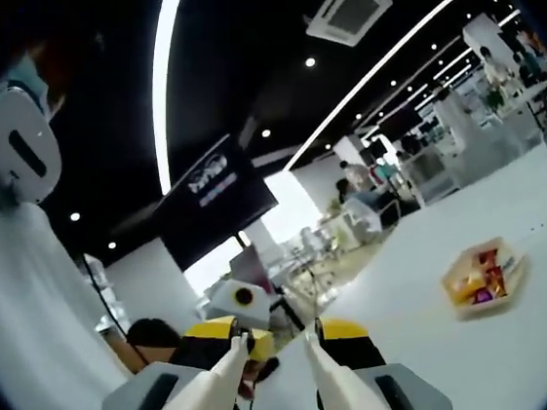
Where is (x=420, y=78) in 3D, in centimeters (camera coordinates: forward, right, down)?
(407.7, 426.5, -389.6)

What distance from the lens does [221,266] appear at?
4.336 metres

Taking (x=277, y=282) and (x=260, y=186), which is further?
(x=277, y=282)

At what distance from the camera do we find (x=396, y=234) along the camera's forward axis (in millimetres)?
886

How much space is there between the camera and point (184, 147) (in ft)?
10.081

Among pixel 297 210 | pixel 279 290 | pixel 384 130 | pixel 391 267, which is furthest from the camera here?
pixel 297 210

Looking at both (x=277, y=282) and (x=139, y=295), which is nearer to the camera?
(x=277, y=282)

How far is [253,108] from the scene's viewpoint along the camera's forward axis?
10.333 feet

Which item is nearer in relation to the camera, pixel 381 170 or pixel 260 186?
pixel 260 186

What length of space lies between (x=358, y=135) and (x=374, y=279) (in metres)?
6.332

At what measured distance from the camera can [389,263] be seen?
25.83 inches

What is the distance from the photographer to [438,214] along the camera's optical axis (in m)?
0.696

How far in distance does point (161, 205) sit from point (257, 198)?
50.5 cm

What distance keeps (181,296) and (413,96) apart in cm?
802.4

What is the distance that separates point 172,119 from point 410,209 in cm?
332.0

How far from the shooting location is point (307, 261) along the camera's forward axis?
3.300 m

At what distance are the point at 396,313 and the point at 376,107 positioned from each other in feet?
20.801

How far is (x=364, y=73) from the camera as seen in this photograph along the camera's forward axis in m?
3.226

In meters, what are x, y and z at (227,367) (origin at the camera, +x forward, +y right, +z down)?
(0.058, -0.018, 0.060)

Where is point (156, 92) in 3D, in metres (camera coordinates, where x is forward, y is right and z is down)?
(1.351, -0.980, -0.977)

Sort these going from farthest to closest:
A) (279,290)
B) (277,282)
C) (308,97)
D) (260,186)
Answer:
(308,97), (277,282), (279,290), (260,186)

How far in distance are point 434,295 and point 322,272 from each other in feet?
12.033

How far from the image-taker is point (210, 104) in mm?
2588
